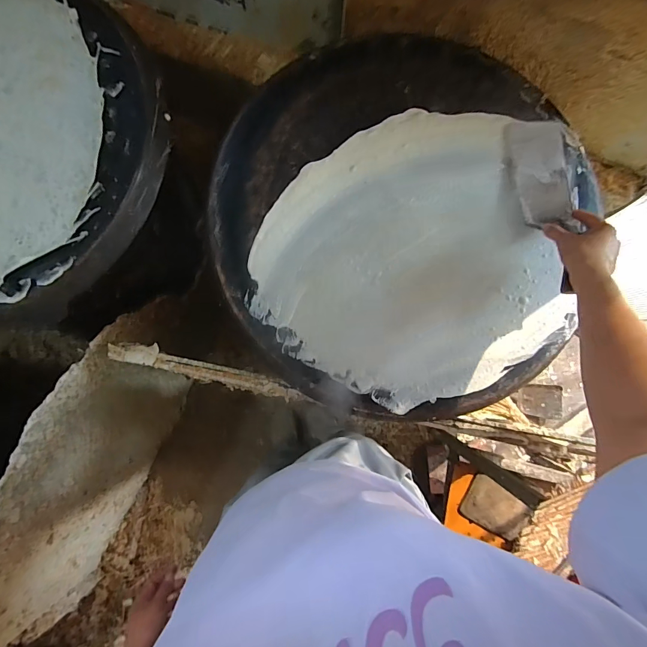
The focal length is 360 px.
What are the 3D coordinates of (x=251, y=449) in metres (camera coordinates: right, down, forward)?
(-0.250, 0.437, 1.243)

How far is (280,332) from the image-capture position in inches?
21.37

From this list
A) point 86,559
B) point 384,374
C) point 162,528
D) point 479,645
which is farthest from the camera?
point 162,528

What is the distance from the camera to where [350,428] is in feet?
4.088

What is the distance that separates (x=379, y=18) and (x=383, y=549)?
86.6 centimetres

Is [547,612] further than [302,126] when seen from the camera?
No

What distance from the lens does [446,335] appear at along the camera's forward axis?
544 mm

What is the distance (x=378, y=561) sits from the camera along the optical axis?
22.5cm

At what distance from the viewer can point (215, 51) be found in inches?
33.12

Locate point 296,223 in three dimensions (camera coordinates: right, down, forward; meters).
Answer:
(-0.041, -0.155, 0.555)

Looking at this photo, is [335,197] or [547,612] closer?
[547,612]

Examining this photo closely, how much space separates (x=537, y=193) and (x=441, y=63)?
268mm

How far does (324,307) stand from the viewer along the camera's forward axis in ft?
1.786

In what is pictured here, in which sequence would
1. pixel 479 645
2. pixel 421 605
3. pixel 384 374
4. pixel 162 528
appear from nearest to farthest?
pixel 479 645 < pixel 421 605 < pixel 384 374 < pixel 162 528

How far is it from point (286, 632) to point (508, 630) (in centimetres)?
11.6

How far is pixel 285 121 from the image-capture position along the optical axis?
581 mm

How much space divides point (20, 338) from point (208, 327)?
0.583 metres

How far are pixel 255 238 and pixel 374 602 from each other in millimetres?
474

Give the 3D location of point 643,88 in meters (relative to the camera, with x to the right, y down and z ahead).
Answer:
(0.596, -0.438, 0.668)

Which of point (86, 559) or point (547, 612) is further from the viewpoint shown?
point (86, 559)

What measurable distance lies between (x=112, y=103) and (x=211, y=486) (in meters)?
1.111

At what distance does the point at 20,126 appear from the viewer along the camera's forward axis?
545 millimetres

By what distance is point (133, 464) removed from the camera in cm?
101.8
